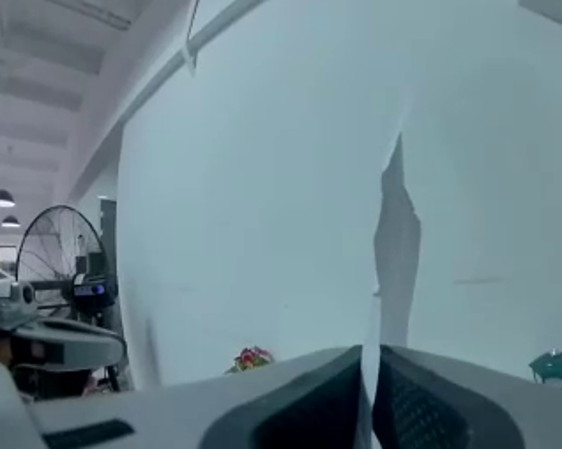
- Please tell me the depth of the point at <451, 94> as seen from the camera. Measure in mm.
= 435
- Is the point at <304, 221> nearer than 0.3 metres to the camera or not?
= no
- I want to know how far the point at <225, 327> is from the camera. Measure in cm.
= 91.0
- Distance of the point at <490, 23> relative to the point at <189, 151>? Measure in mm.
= 1125
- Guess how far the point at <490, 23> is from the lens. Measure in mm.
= 369
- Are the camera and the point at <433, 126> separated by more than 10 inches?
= yes
